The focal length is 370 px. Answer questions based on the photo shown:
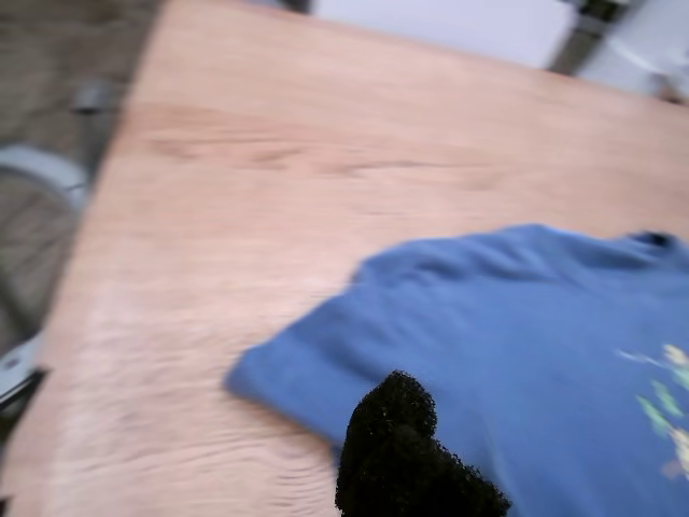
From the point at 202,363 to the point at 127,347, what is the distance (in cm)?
4.6

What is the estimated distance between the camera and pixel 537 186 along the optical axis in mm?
399

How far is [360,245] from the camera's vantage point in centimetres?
30.9

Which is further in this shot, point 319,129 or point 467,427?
point 319,129

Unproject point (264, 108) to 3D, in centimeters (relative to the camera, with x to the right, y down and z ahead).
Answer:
(-8.2, -14.3, 36.8)

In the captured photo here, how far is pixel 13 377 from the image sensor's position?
370 millimetres

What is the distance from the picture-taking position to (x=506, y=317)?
0.965 ft

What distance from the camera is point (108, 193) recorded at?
28.0cm

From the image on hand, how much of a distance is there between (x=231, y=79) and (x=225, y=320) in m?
0.257

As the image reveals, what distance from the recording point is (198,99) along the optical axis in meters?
0.353

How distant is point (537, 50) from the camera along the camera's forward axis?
0.523m

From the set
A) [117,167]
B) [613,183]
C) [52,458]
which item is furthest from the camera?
[613,183]

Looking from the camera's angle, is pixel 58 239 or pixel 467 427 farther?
pixel 58 239

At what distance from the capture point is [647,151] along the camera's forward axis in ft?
1.623

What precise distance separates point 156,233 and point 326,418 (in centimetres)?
17.7

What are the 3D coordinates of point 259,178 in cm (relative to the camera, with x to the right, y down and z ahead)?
(-7.5, -6.5, 32.1)

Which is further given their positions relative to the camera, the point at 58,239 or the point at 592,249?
the point at 58,239

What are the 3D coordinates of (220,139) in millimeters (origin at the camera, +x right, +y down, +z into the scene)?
(-113, -102, 333)

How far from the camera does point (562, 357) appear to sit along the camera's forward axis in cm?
28.5

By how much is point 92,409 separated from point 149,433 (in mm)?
34

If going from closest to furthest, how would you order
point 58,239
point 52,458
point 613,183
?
point 52,458
point 613,183
point 58,239

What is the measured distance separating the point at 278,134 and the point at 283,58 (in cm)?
11.9

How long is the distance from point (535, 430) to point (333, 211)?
0.718 feet
